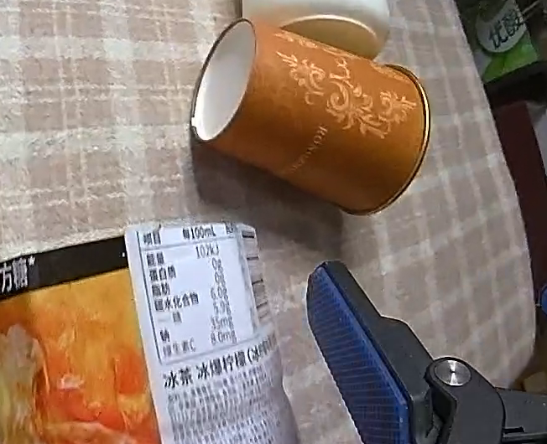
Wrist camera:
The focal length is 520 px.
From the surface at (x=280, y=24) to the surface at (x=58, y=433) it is 175 mm.
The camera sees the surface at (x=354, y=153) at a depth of 202 mm.
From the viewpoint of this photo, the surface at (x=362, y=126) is 198 mm away.
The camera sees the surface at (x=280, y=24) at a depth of 206 mm.
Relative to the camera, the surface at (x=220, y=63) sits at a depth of 211 mm.
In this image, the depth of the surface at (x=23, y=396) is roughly 100 mm.
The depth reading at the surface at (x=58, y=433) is 96 mm.
